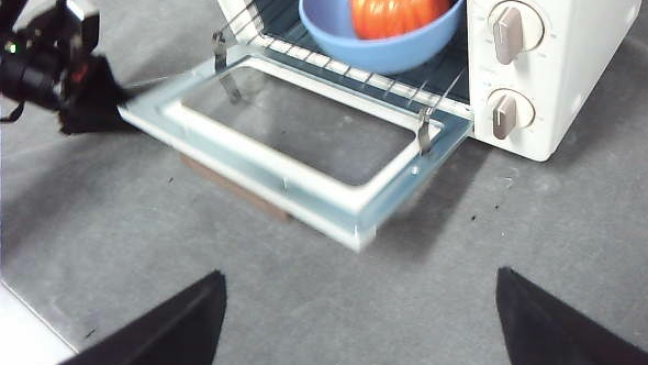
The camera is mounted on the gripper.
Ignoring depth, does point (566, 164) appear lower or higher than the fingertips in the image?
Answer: higher
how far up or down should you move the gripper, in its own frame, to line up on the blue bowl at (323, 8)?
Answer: up 4.5 centimetres
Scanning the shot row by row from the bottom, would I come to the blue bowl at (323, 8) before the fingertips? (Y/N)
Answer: N
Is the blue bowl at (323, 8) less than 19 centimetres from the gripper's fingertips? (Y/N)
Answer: N
